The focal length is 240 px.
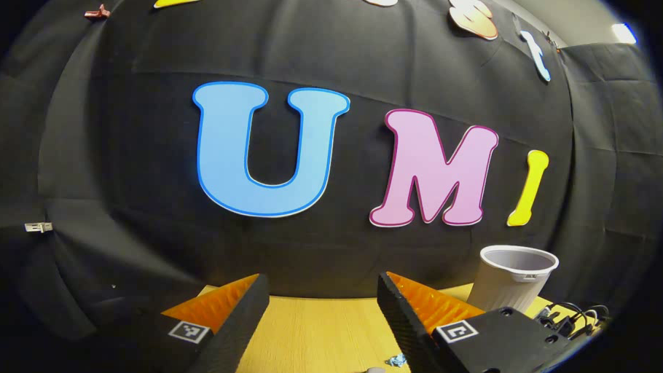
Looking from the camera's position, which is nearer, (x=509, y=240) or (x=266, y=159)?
(x=266, y=159)

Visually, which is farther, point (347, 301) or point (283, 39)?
point (347, 301)

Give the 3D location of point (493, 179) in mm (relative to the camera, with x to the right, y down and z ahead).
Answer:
(497, -15, 590)

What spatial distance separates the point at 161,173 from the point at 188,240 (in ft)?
0.63

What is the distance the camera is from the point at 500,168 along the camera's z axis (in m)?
0.59

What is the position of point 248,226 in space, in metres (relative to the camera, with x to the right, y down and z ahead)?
(-0.186, 0.103, 0.493)

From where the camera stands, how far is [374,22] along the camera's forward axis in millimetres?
468

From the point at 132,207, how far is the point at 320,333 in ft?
1.91

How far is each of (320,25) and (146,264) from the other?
2.841ft

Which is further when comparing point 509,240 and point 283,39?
point 509,240

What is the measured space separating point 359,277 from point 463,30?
0.95 m

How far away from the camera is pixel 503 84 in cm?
54.6

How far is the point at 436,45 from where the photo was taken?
0.50 metres

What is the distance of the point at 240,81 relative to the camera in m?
0.42

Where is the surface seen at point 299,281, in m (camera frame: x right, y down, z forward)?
(-0.084, 0.291, 0.574)

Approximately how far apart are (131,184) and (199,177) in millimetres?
217

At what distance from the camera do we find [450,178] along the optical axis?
0.55 metres

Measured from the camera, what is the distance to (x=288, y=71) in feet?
1.45

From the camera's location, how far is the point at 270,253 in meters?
0.52

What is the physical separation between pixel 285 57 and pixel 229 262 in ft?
1.87

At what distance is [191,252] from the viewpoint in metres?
0.49
